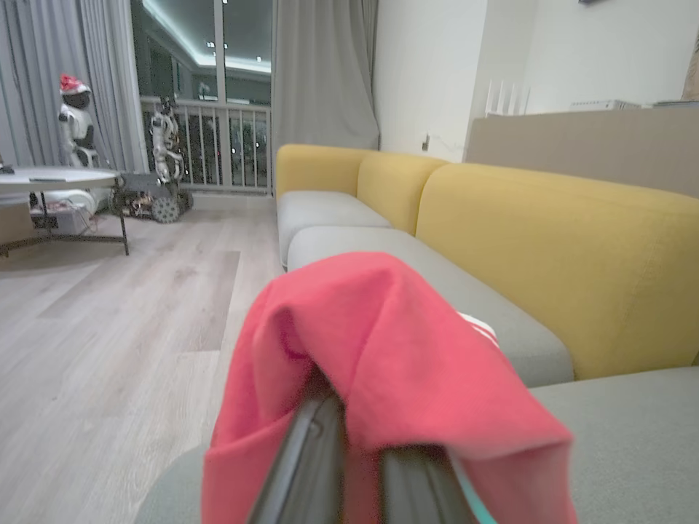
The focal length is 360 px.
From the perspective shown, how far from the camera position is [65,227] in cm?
246.0

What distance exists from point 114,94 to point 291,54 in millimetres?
1543

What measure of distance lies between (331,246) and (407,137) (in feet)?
5.489

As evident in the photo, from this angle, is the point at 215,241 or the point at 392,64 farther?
the point at 392,64

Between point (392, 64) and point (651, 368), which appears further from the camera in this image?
point (392, 64)

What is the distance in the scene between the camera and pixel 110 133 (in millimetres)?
3156

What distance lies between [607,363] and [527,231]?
0.392 m

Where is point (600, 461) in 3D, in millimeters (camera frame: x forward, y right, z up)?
(460, 328, -261)

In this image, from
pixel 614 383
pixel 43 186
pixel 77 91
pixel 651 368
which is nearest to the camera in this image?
pixel 614 383

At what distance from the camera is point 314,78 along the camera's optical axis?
3.321 metres

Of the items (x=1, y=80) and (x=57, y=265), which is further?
(x=1, y=80)

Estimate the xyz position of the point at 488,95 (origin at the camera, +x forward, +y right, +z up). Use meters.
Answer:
(1.855, 0.723, 0.859)

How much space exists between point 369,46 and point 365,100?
1.643 feet

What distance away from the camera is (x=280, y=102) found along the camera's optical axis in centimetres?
337.2

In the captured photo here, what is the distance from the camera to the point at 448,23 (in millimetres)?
2099

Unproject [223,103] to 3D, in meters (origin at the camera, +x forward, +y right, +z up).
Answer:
(3.554, -1.218, 1.533)

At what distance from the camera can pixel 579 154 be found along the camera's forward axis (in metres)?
1.178

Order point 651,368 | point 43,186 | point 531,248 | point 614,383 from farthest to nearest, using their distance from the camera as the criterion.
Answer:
point 43,186
point 531,248
point 651,368
point 614,383

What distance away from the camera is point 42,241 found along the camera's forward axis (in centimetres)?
207.4

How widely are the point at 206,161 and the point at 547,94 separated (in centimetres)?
306.3

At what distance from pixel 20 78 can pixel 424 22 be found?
3.040 meters

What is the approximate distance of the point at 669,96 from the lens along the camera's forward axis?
114.9cm

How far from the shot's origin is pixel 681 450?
48.3cm
